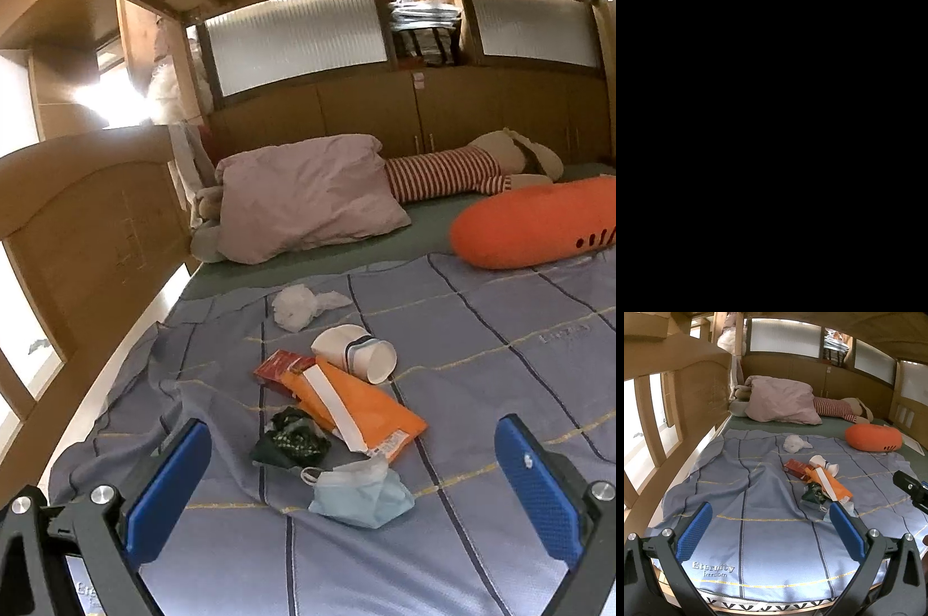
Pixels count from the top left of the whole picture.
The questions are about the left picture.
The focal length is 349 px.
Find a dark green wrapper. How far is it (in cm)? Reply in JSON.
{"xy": [290, 443], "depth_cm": 31.1}
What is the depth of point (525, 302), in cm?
48.7
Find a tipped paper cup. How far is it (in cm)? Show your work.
Location: (358, 351)
Opposite edges: (321, 333), (394, 369)
Apparent size = √((394 − 321)² + (369 − 333)²) = 81 px
True size ≈ 10.1 cm
Distance from the camera = focal length × true size / apparent size = 349 × 10.1 / 81 = 43.5 cm
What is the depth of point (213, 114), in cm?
110.9
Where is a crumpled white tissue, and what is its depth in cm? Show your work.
Location: (298, 304)
Opposite edges: (298, 284), (316, 317)
Apparent size = √((316 − 298)² + (317 − 284)²) = 38 px
True size ≈ 5.9 cm
Distance from the camera = focal length × true size / apparent size = 349 × 5.9 / 38 = 54.2 cm
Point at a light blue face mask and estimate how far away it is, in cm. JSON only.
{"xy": [363, 490], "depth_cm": 26.1}
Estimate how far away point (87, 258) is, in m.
0.50
